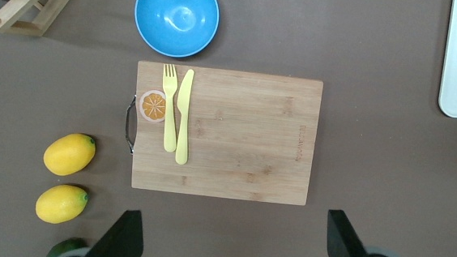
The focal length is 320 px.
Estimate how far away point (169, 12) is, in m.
0.535
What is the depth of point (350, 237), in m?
0.122
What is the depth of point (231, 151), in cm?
57.4
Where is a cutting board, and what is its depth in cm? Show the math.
Location: (237, 136)
Opposite edges: (137, 124), (314, 143)
Size in pixels = √((314 − 137)² + (143 − 124)²) = 178 px
Actual size ≈ 32.2 cm
Depth = focal length × actual size / size in pixels = 320 × 32.2 / 178 = 57.9 cm
